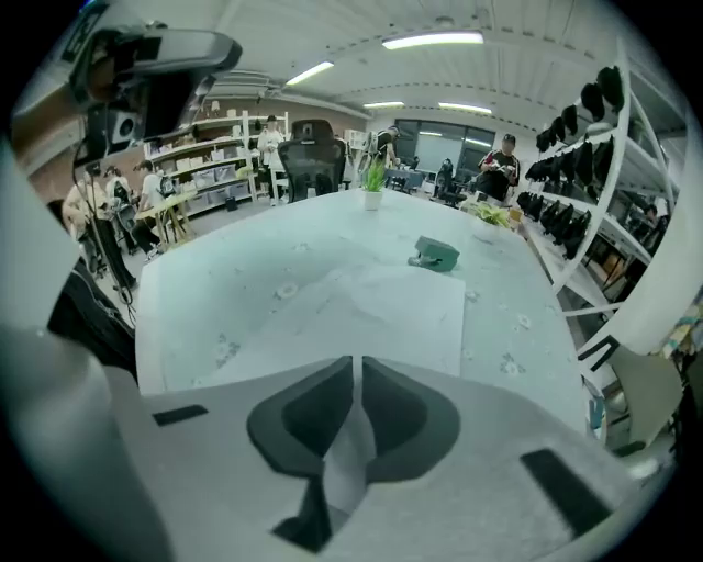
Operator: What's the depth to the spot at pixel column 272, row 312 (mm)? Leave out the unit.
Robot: 142
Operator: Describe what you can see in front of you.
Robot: Beyond my gripper is a table with a pale floral covering, holding a large white sheet, a small green object and potted plants, in a busy workroom with shelves and several people.
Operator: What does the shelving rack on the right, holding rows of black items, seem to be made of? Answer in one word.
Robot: Metal
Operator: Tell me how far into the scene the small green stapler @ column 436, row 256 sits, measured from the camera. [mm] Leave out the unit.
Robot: 191
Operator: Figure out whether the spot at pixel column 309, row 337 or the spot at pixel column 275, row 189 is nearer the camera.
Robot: spot at pixel column 309, row 337
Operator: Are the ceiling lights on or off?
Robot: Switched on
